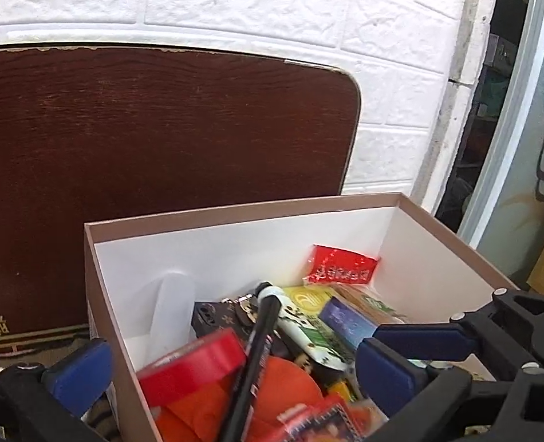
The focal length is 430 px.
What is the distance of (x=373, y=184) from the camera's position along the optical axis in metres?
0.517

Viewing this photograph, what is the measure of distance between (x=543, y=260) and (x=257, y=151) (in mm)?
975

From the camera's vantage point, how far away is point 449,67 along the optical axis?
0.491 m

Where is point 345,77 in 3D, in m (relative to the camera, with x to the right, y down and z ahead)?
(0.063, -0.122, 0.344)

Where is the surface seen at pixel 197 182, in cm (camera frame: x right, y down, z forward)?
(-5.6, -2.9, 32.0)

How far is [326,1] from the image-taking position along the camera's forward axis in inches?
13.85

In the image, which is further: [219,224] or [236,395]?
[219,224]

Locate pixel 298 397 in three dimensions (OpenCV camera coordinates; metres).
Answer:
(0.017, 0.104, 0.238)

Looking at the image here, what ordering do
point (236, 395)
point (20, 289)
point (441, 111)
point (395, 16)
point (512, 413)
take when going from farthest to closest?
point (441, 111), point (395, 16), point (20, 289), point (236, 395), point (512, 413)

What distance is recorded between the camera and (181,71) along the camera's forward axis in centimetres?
27.0

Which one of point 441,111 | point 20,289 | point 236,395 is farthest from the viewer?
point 441,111

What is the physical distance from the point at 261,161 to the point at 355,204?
0.099m

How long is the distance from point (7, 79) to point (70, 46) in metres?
0.044

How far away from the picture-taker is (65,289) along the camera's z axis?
300 mm

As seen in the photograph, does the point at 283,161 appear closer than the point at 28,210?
No

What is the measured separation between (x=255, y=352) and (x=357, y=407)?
7.1 cm

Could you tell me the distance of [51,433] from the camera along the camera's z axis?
6.2cm

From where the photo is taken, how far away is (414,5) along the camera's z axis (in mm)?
410

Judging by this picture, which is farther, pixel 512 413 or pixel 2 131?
pixel 2 131

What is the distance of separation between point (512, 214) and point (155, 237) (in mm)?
770

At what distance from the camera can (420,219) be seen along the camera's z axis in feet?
1.282

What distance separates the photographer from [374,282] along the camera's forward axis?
0.451 meters

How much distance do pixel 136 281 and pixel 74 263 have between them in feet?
0.174
